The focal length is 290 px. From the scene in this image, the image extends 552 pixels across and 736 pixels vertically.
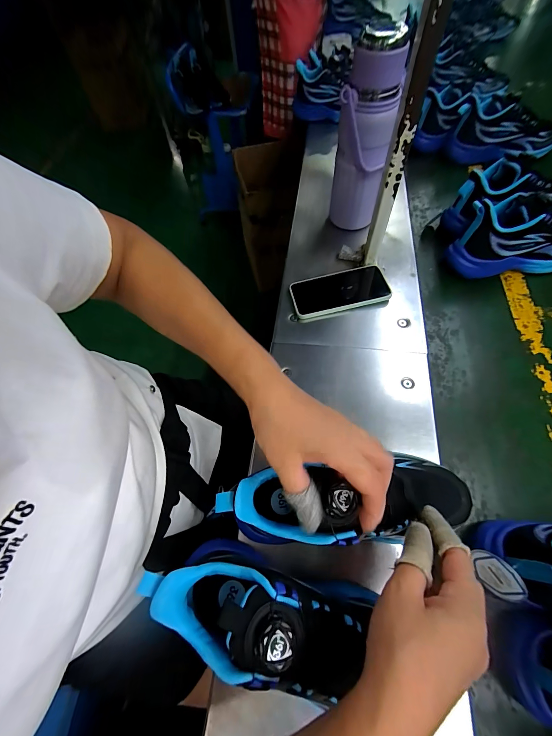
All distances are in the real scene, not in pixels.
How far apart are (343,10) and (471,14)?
48.7 cm

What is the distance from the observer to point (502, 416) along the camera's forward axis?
0.402 meters

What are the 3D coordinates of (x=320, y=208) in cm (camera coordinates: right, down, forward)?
(10.7, -38.1, 68.5)

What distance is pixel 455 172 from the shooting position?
682mm

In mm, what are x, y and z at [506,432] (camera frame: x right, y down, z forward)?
(315, 88, 392)

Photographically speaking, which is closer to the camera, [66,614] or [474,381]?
[66,614]

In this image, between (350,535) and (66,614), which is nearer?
(66,614)

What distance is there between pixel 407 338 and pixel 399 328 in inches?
0.81

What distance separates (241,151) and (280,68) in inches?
11.70

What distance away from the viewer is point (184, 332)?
0.255 m

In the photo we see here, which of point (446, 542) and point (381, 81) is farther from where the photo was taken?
point (381, 81)

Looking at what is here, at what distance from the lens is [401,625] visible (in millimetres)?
176

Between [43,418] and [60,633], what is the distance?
0.366ft

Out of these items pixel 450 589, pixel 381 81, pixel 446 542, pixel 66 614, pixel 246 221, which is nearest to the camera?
pixel 66 614

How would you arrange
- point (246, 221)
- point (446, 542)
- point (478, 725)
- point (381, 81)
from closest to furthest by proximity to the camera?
point (446, 542)
point (478, 725)
point (381, 81)
point (246, 221)

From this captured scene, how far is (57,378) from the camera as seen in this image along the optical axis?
0.153 meters

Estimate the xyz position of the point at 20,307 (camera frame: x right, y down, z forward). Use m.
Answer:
(-0.120, -0.028, 0.135)

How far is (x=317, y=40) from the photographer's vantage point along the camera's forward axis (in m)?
1.192

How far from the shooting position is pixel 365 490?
20.8 centimetres

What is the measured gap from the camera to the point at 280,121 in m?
1.206

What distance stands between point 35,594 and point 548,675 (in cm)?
38.5

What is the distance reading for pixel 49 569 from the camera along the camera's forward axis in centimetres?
15.2

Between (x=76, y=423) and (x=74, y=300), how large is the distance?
0.094 meters
